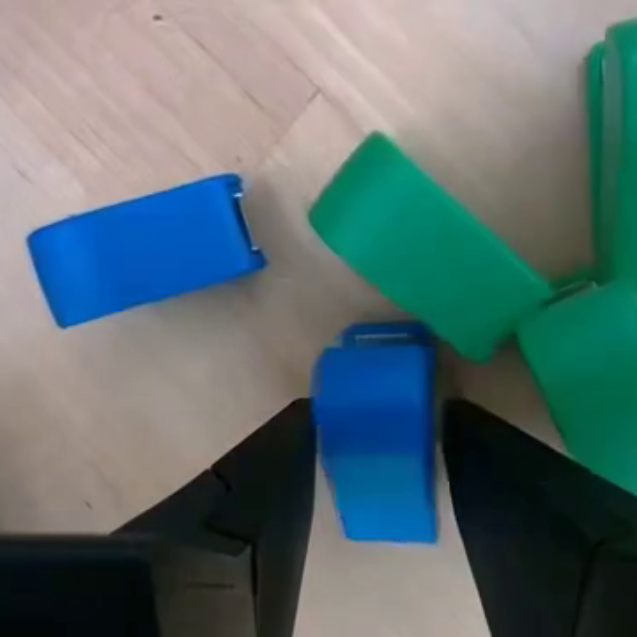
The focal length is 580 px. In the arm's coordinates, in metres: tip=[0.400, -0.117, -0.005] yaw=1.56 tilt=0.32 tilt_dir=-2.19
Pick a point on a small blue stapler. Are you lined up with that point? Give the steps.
Small blue stapler: pixel (376, 434)
Spot straight below the gripper: (380, 424)
Offset right in the picture ≈ 0.003 m
Offset up in the picture ≈ 0.005 m
Picture right, in the arm's axes = (cos(yaw), sin(yaw)) = (cos(1.56), sin(1.56)) = (0.011, 1.000)
Picture up, in the arm's axes = (-sin(yaw), cos(yaw)) = (-1.000, 0.011)
Move = offset right × picture right + offset up × picture up = 0.003 × (0.011, 1.000) + 0.005 × (-1.000, 0.011) = (-0.005, 0.003) m
New position = tip + move = (0.400, -0.117) + (-0.005, 0.003) = (0.395, -0.114) m
Distance to move = √((-0.005)² + 0.003²) = 0.006 m
Lined up (within 0.02 m)? 0.006 < 0.02, so yes
